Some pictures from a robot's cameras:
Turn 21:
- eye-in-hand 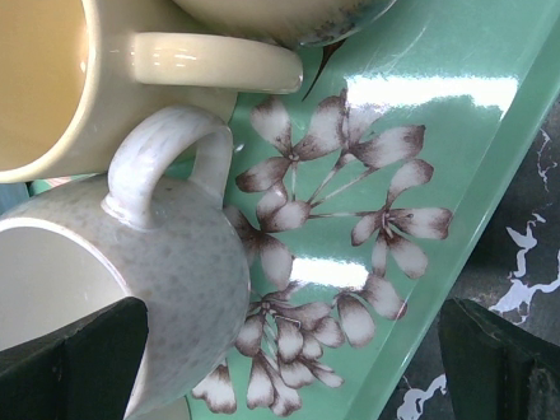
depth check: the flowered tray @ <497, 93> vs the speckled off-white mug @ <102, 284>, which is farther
the speckled off-white mug
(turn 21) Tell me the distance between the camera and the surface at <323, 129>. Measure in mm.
218 mm
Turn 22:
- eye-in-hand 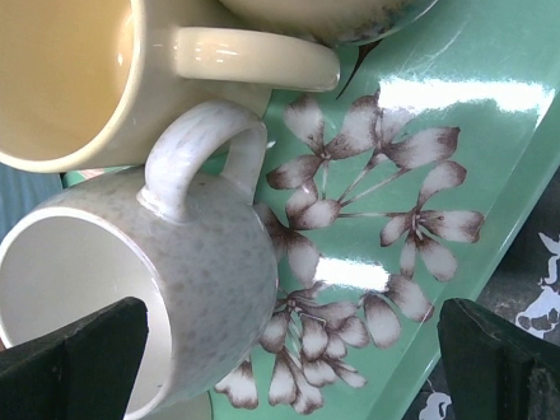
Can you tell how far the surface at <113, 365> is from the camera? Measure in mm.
124 mm
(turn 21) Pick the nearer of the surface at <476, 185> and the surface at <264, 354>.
the surface at <476, 185>
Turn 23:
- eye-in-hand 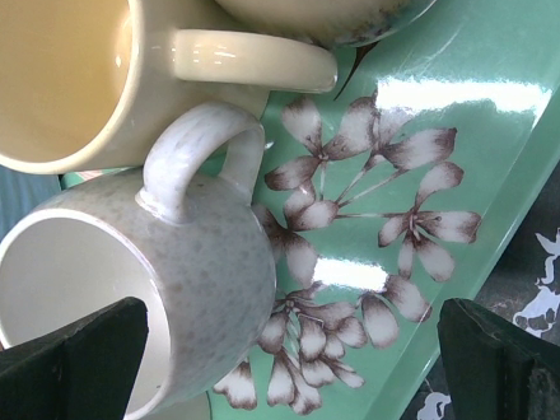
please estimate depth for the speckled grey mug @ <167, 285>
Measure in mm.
155 mm
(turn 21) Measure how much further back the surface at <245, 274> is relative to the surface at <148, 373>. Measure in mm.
45 mm
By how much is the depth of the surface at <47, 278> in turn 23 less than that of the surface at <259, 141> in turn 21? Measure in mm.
31 mm
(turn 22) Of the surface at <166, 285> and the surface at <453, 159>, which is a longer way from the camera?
the surface at <453, 159>
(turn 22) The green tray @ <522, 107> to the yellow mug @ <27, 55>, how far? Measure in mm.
188 mm
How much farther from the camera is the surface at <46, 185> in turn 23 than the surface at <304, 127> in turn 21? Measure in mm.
38 mm
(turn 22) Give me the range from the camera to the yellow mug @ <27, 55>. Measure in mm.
196 mm
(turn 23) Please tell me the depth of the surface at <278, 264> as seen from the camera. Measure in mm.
238 mm
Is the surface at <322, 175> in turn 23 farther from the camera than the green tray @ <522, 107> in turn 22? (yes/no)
yes
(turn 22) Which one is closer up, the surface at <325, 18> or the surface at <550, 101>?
the surface at <325, 18>
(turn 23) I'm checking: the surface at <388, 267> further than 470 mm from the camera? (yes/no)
no
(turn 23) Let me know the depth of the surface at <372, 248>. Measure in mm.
222 mm
